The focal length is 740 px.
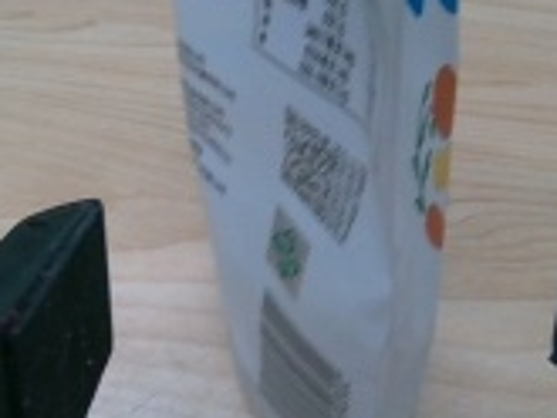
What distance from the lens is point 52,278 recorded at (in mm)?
81

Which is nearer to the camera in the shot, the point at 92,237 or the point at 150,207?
the point at 92,237

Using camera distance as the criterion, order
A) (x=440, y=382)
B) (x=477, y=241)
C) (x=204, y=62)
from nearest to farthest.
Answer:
1. (x=204, y=62)
2. (x=440, y=382)
3. (x=477, y=241)

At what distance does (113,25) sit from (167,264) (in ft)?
0.480

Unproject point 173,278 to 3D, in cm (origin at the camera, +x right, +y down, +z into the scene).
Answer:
(-2.9, 1.9, 20.5)

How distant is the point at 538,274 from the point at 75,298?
14.6cm

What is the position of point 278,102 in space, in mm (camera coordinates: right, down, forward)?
(0, -17, 118)

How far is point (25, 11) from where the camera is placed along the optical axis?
32.7 centimetres

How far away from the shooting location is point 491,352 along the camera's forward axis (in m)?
0.181

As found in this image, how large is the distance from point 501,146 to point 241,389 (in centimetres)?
12.2

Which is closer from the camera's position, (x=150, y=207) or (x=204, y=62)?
(x=204, y=62)

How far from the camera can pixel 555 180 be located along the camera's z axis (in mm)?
226

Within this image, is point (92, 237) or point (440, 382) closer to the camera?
point (92, 237)

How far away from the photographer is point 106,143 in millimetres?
253

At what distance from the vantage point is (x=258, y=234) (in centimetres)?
13.5

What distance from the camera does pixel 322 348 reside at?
12.8cm

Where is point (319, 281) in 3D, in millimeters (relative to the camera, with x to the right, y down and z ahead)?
(7, 12, 123)

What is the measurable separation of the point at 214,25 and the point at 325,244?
0.137 feet

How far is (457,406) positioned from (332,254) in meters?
0.073

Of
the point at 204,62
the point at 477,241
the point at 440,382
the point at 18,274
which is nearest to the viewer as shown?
the point at 18,274

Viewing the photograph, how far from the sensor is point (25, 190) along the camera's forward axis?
0.236 meters

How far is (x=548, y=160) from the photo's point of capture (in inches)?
9.19
